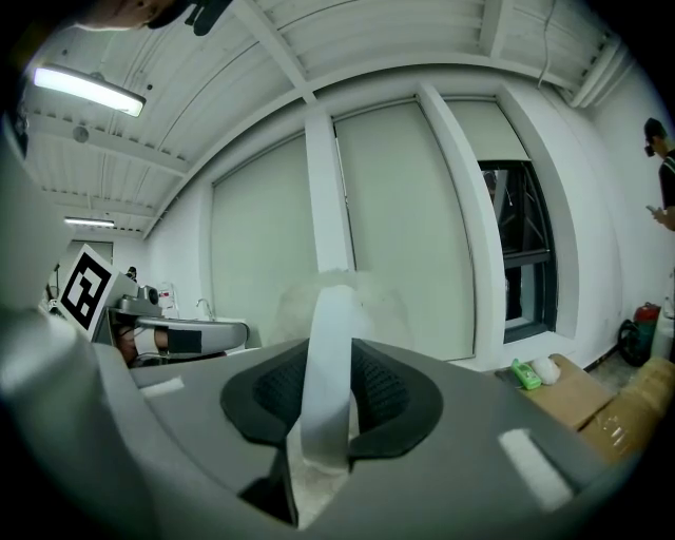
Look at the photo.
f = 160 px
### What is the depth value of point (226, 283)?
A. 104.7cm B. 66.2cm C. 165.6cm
C

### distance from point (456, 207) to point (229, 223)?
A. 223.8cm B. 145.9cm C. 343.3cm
A

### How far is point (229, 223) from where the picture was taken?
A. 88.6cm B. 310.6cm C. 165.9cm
C

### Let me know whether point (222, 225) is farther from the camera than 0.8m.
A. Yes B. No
A

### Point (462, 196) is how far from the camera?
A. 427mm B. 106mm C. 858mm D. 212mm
C

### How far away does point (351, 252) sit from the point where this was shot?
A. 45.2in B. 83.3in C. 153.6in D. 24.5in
A

